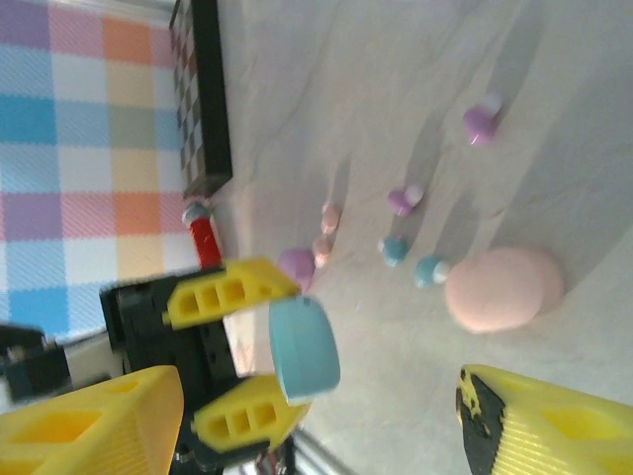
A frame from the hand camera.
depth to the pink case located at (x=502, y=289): 193mm
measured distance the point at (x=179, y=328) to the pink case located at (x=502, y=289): 174mm
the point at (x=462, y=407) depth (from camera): 89mm
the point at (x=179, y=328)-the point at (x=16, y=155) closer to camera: the point at (x=179, y=328)
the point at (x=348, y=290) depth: 357mm
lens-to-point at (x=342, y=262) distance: 363mm
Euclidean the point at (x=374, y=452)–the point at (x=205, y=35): 629mm
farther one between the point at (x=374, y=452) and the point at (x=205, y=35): the point at (x=205, y=35)
